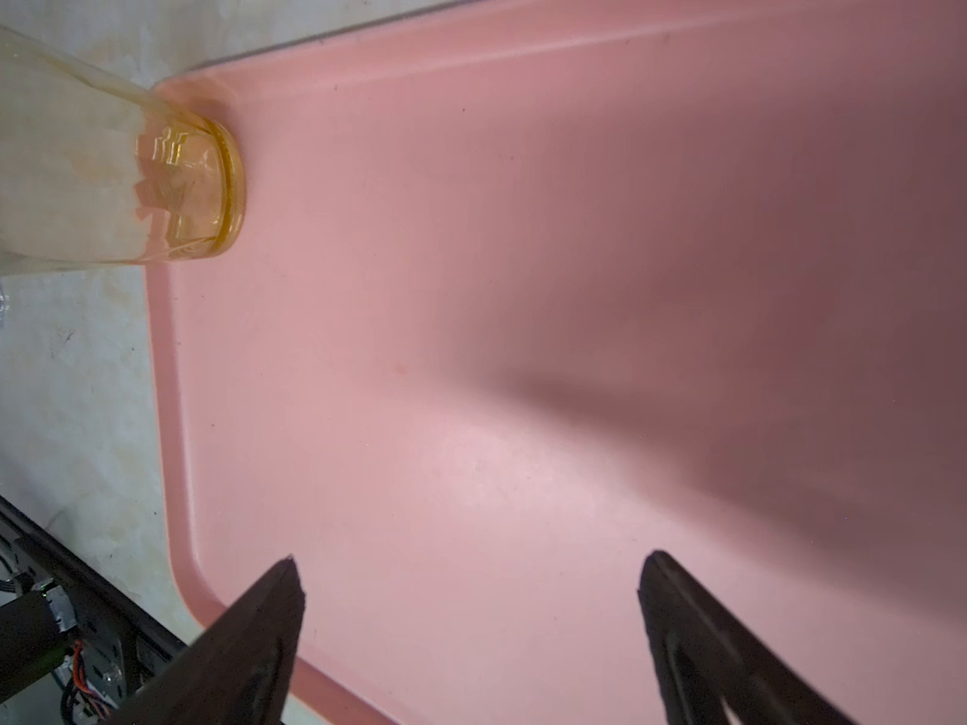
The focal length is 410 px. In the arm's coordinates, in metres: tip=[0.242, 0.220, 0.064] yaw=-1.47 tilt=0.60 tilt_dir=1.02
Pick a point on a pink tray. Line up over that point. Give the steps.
Pink tray: at (638, 285)
Spot straight below the gripper: (536, 487)
Gap right in the picture: about 0.030 m
Gap up in the picture: about 0.063 m
Picture right, in the arm's axes = (cos(yaw), sin(yaw)) = (cos(-1.47), sin(-1.47)) = (0.101, -0.995)
Picture up, in the arm's axes = (-sin(yaw), cos(yaw)) = (0.995, 0.101)
Move = gap right * picture right + gap up * picture up = 0.030 * (0.101, -0.995) + 0.063 * (0.995, 0.101) = (0.066, -0.023) m
New position = tip + move = (0.242, 0.220) + (0.066, -0.023) = (0.308, 0.197) m
Length of the move = sqrt(0.066^2 + (-0.023)^2) = 0.070 m
Lined up to begin with (within 0.02 m)? 0.070 >= 0.02, so no
